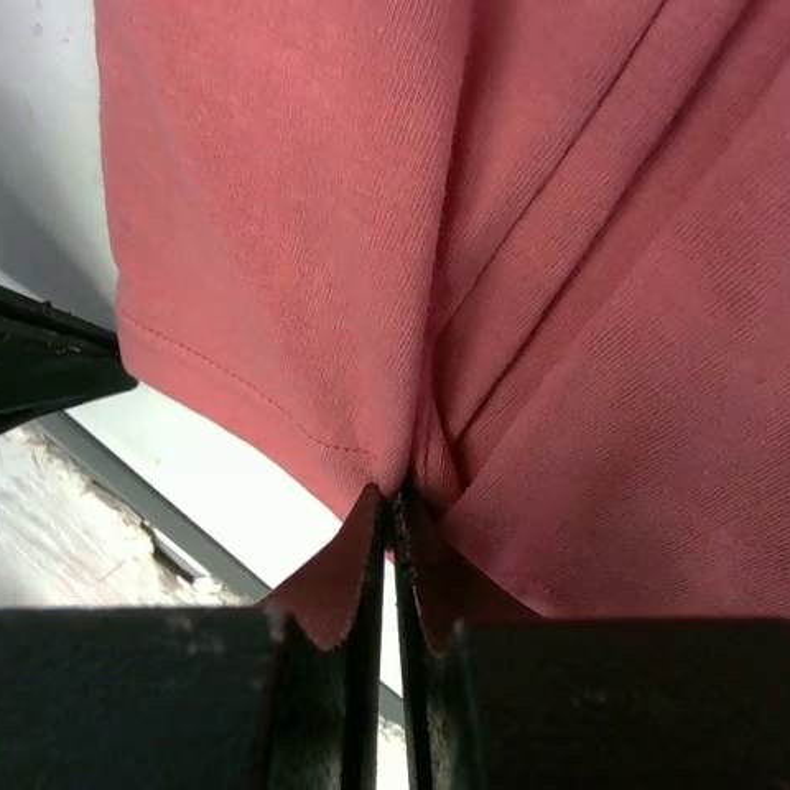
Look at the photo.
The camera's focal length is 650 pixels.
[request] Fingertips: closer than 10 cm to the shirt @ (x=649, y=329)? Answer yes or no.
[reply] yes
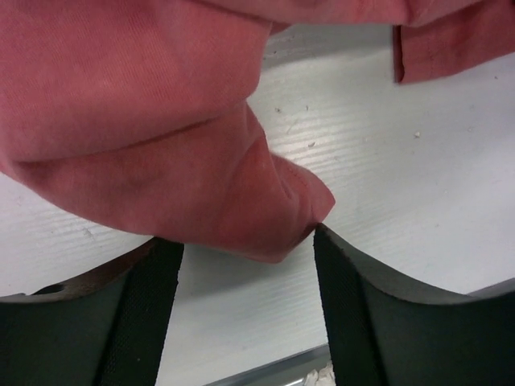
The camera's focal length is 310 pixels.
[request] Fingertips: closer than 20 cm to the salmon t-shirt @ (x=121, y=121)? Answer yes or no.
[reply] yes
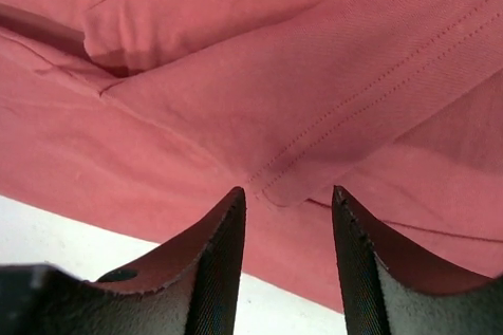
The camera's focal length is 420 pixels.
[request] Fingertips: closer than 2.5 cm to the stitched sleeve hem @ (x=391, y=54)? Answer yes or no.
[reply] no
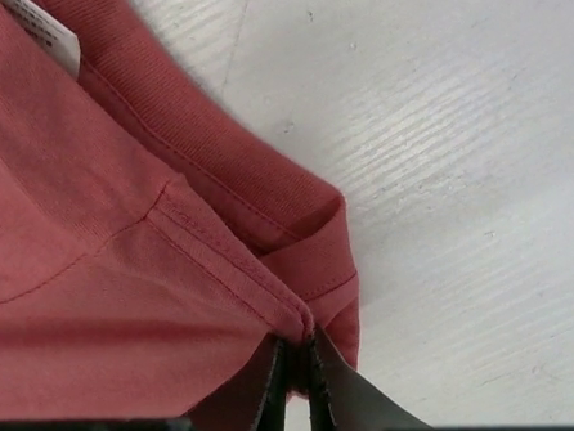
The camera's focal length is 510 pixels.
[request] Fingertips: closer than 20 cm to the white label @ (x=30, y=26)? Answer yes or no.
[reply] yes
